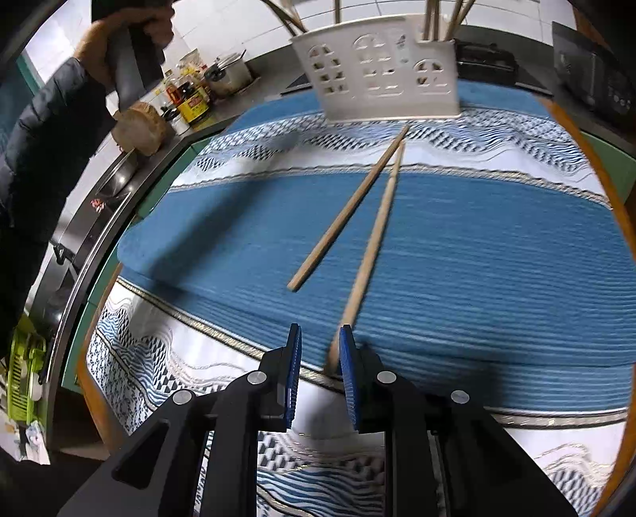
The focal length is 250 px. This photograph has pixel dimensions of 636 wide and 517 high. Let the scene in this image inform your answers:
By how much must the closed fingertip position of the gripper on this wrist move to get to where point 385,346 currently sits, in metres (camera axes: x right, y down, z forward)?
(0.040, 0.010, 0.011)

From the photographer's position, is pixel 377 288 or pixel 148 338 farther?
pixel 148 338

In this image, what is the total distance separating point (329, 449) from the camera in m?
0.121

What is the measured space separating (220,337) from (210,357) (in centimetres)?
1.9

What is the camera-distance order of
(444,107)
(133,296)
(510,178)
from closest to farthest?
1. (510,178)
2. (444,107)
3. (133,296)

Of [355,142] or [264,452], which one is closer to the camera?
[264,452]

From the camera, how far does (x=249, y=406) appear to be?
0.208 ft

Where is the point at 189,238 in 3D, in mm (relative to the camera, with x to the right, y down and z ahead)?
(-160, -41, 276)

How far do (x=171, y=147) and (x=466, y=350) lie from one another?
3.465ft

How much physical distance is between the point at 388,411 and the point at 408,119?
31.7 centimetres

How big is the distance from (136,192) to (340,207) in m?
0.799

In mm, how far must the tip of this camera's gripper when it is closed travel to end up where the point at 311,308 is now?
43

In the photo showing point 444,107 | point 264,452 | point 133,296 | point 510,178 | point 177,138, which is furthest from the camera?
point 177,138

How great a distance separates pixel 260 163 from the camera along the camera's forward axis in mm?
306

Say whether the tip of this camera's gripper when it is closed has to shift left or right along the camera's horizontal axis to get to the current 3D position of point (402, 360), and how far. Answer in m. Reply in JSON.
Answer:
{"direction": "right", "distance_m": 0.050}

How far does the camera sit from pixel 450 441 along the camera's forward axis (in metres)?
0.049

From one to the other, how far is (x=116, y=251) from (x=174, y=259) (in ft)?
1.916

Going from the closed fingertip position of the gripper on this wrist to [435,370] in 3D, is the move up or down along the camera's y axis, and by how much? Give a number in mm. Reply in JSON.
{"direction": "down", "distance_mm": 22}

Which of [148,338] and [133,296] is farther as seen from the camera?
[133,296]

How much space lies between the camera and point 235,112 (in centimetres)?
64.0

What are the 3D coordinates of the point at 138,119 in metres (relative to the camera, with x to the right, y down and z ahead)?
(-0.716, -0.609, 0.643)

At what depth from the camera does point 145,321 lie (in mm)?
241

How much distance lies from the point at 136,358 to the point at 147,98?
46.57 inches

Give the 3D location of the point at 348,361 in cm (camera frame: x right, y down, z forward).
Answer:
(1.2, 3.5, 9.1)

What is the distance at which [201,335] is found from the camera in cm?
20.0

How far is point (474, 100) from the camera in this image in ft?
0.826

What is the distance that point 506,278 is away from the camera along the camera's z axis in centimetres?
12.8
